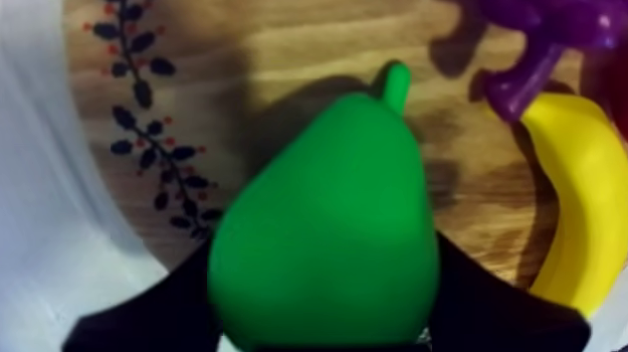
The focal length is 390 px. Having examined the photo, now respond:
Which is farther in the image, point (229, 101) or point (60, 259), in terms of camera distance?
point (60, 259)

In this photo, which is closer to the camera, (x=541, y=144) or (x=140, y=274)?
(x=541, y=144)

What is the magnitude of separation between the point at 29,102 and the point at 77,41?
35 mm

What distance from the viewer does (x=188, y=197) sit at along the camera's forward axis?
138 mm

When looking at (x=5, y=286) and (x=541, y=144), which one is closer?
(x=541, y=144)

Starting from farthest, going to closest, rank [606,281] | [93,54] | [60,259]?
1. [60,259]
2. [606,281]
3. [93,54]

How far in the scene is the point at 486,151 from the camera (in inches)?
5.47

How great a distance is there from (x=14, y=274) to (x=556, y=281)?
27.1cm

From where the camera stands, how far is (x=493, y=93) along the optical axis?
10.4 cm

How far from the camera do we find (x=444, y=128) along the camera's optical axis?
0.133 meters

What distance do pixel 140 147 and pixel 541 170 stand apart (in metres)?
0.158

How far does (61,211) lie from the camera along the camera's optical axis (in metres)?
0.142

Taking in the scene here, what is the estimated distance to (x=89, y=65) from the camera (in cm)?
11.0

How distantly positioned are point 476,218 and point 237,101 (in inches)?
4.29

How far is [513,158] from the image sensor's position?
141 mm

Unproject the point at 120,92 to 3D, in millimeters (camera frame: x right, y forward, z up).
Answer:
(-65, 116, 28)

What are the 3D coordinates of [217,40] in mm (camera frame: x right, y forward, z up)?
(-30, 112, 42)

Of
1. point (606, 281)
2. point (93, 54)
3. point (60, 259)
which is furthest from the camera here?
point (60, 259)

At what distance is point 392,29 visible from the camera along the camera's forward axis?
115 mm

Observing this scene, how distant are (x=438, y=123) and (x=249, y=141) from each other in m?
0.066

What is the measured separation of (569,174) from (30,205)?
0.716 ft

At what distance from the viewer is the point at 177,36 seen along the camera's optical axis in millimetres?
110

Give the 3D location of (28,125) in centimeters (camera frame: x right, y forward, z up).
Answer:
(-11.1, 12.0, 2.0)
